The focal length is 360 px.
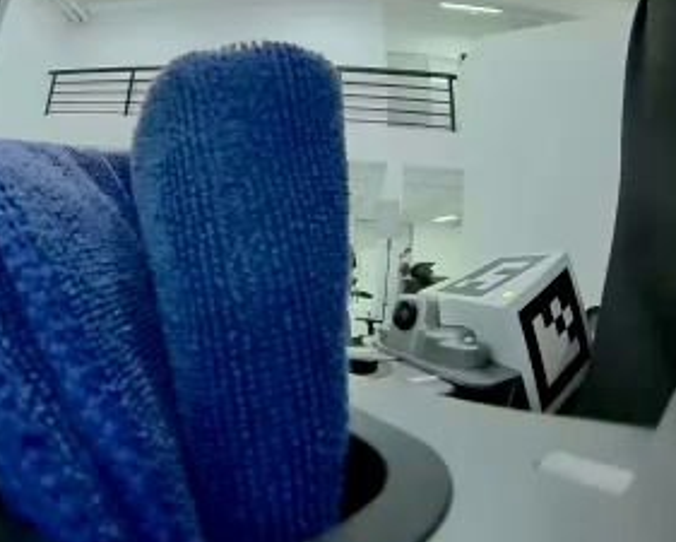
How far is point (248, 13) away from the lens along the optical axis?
409.8 cm

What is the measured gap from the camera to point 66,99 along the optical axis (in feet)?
12.656

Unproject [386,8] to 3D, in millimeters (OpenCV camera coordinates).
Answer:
(974, -3601, 4612)

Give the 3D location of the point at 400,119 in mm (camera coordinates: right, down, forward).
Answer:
(858, -1810, 4478)

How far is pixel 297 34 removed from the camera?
13.787 ft

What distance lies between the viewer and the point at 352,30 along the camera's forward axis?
431.4 cm

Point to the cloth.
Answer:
(176, 350)

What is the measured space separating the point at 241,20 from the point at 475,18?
11.503 ft

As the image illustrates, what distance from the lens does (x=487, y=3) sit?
4.639 m

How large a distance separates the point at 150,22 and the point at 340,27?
9.072 feet

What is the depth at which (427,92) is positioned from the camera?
4.490 m

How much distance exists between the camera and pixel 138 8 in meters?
3.885

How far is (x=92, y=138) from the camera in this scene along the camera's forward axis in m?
3.897
